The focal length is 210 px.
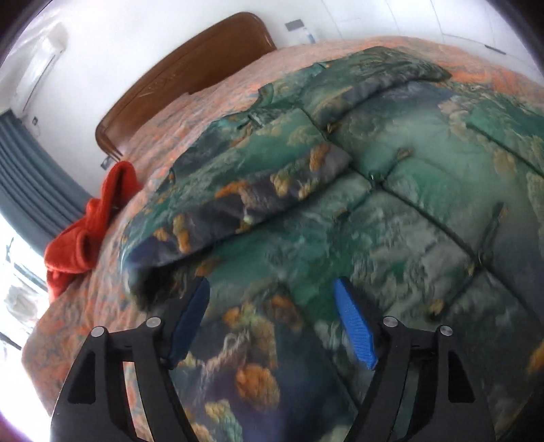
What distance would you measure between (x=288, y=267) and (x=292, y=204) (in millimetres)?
50

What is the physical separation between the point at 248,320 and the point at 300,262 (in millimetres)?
46

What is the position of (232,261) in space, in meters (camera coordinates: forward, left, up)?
(0.150, 0.028, -0.026)

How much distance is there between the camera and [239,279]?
0.136 m

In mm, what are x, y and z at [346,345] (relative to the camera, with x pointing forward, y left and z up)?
(83, -35, -56)

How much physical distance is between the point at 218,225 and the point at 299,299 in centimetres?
8.5

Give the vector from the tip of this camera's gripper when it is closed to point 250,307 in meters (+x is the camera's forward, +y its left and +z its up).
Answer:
(-0.013, 0.012, -0.013)

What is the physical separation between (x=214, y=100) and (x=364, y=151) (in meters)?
0.956

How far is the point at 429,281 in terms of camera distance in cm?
7.8

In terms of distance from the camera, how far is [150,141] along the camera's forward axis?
110.8 centimetres

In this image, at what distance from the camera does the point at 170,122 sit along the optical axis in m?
1.109

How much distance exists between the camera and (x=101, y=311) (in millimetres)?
263

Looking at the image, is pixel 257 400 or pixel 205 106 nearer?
pixel 257 400

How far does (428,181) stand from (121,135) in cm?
202.4

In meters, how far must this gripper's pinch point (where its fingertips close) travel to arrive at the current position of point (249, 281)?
0.014

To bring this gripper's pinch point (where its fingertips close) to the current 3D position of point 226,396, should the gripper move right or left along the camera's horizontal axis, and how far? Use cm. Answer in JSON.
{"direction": "left", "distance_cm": 2.4}

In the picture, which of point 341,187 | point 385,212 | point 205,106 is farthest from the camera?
point 205,106

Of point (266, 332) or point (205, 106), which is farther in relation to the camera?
point (205, 106)

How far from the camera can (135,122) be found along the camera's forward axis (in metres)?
1.338

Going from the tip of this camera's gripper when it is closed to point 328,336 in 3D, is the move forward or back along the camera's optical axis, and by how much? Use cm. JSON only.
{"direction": "back", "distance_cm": 4.1}

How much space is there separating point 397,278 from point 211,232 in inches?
5.17

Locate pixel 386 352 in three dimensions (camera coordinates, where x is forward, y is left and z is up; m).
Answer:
(0.054, -0.039, -0.042)

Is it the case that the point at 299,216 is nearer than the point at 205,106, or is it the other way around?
the point at 299,216

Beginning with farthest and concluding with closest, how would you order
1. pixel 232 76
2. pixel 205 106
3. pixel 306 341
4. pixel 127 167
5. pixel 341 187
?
1. pixel 232 76
2. pixel 205 106
3. pixel 127 167
4. pixel 341 187
5. pixel 306 341

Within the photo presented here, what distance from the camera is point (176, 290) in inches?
6.59

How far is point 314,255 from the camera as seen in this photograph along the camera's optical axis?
120mm

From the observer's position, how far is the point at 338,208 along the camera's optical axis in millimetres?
132
